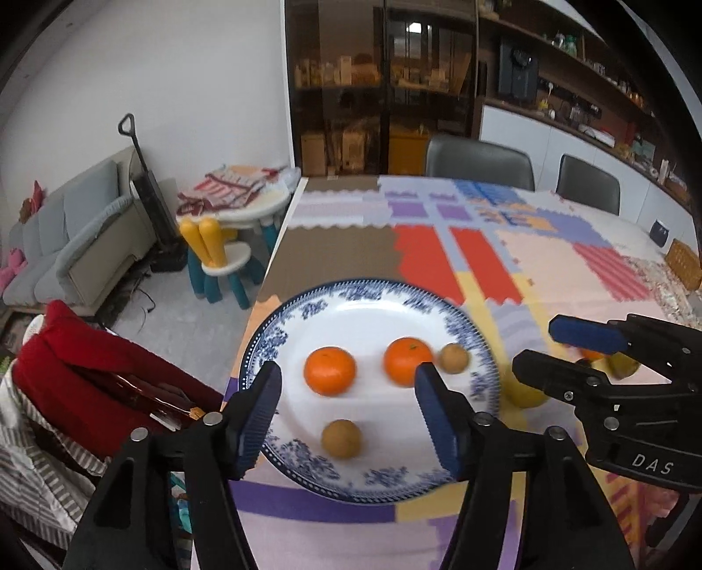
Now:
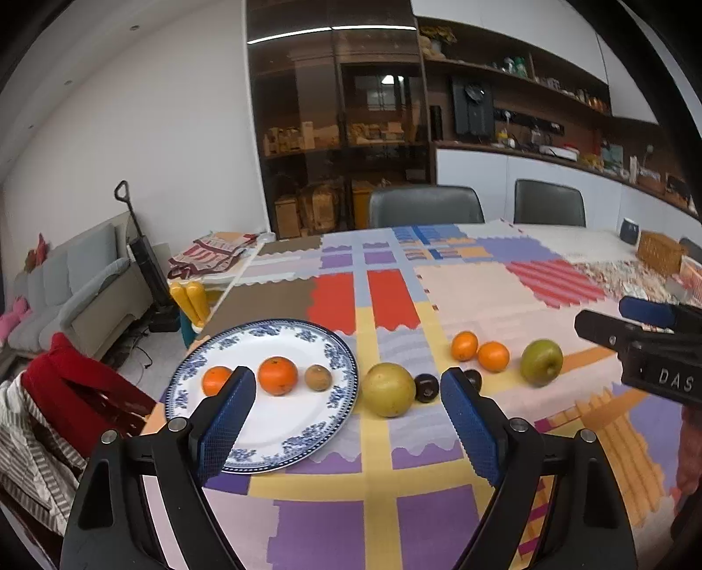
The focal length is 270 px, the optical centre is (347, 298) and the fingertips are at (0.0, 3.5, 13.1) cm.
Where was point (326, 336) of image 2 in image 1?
[443, 307]
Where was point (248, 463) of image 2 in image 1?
[404, 487]
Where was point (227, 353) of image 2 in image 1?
[314, 324]
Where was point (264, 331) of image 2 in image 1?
[360, 294]
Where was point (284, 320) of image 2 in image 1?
[380, 280]
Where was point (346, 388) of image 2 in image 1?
[487, 375]
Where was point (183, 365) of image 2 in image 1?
[254, 343]
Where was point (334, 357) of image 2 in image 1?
[461, 336]
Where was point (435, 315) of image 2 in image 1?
[533, 291]
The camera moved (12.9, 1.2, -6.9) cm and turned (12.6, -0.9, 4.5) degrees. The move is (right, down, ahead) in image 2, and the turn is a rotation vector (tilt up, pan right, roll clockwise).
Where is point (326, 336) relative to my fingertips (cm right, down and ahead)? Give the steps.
In image 1: (443, 307)
Lens distortion: small
Corrected for the turn = (443, 307) rotated by (-12.6, 0.9, -4.5) degrees = (454, 360)
Parallax in x = 454 - 326 = 128 px
Pixels from centre = 454 - 347 = 107 px
Depth = (focal length * move right - pixels from centre * move ahead) / parallax = (270 * 12.9 - 107 * (-6.9)) / 128 = (3483 - (-738.3)) / 128 = 4221.3 / 128 = 33.0 cm
Right of the camera: about -2.6 cm
Down from the camera: about 4.8 cm
From the fingertips = (right, down, depth) - fingertips = (-2.6, 4.8, 33.0) - (0.0, 3.5, 13.1) = (-2.6, 1.3, 19.9) cm
Between the fingers? no
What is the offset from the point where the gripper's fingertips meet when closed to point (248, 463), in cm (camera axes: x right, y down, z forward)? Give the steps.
In image 1: (404, 487)
Lens distortion: too large to triangulate
Estimated depth: about 17.9 cm
Right of the camera: about -8.0 cm
Down from the camera: about 13.4 cm
From the fingertips = (right, down, depth) - fingertips = (-8.0, 13.4, 17.9) - (0.0, 3.5, 13.1) = (-8.0, 9.9, 4.8) cm
Between the fingers? no
